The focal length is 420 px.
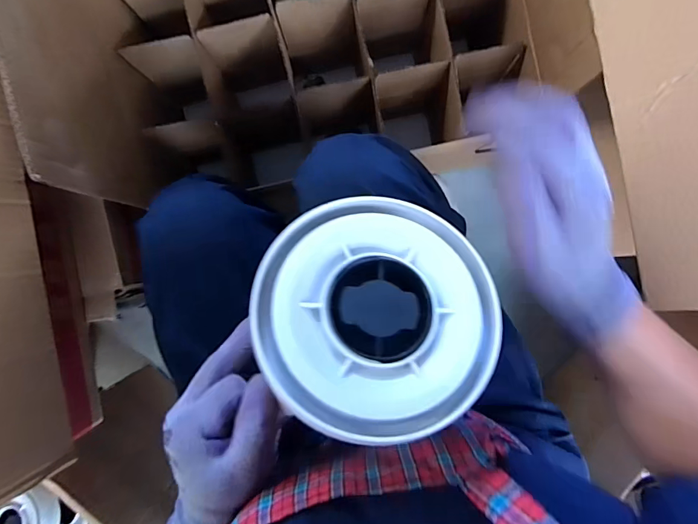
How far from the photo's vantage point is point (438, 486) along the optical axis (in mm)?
253

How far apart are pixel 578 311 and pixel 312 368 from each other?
183mm

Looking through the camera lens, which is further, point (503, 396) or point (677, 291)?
point (503, 396)

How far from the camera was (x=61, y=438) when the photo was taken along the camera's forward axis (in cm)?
46.2

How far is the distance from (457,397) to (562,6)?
1.626 feet

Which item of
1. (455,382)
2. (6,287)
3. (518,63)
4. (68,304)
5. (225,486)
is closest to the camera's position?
(455,382)

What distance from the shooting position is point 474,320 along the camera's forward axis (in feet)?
0.754

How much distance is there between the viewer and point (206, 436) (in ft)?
0.909

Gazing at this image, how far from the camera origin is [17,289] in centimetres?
43.2

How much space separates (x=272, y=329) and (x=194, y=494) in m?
0.150

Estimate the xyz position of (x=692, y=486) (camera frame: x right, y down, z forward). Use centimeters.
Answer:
(24.6, 16.1, 29.1)

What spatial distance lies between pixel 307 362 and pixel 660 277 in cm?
34.3

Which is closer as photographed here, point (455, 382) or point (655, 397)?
point (455, 382)

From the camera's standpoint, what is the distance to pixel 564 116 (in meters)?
0.244

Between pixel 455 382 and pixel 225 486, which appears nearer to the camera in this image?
pixel 455 382

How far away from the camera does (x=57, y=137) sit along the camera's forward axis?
1.447 feet

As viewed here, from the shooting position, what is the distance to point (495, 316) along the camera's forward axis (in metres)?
0.230

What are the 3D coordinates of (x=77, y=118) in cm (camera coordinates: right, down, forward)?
(-29.9, -15.8, 48.8)

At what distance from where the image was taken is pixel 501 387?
1.560 ft

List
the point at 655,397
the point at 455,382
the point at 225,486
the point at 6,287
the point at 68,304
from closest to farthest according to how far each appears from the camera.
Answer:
the point at 455,382, the point at 225,486, the point at 655,397, the point at 6,287, the point at 68,304

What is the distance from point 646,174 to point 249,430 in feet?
1.269

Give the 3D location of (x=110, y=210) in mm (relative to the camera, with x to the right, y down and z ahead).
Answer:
(-297, -65, 550)

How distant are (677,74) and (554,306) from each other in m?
0.227
